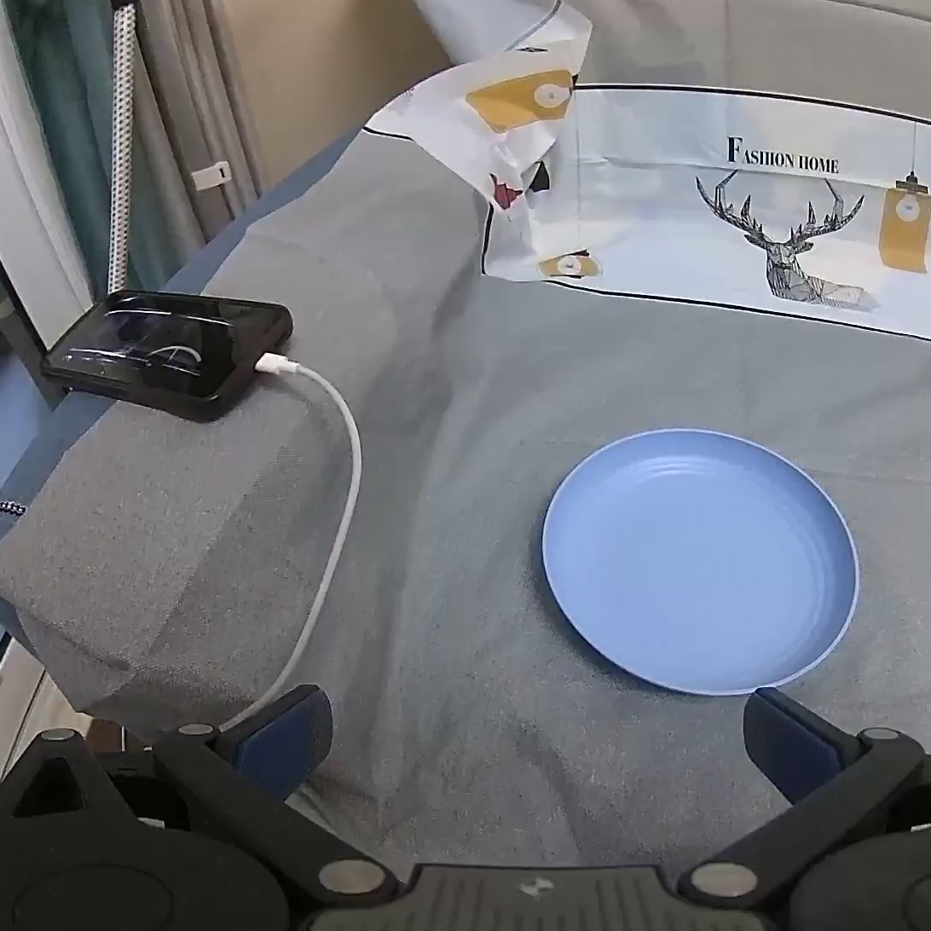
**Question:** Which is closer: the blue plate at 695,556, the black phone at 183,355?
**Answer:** That would be the black phone.

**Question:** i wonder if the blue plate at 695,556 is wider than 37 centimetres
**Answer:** no

